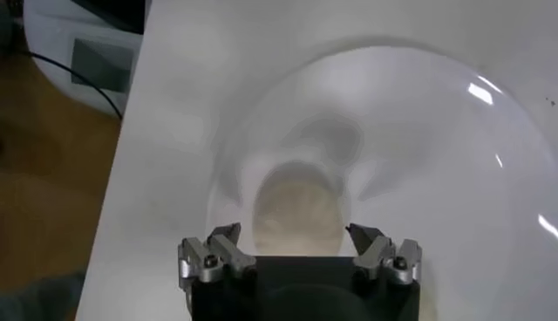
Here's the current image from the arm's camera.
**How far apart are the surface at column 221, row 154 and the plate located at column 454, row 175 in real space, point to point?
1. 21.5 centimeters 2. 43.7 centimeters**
1

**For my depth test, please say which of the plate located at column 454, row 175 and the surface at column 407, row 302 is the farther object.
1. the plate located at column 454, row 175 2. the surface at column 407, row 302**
1

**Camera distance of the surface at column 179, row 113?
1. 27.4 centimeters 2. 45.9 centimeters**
1

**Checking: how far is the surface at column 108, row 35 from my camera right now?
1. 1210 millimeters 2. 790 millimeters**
2

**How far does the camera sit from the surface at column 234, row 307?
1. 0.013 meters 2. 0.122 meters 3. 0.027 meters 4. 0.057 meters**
2

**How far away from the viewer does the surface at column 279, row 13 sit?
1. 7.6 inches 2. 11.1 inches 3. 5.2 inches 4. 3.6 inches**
2

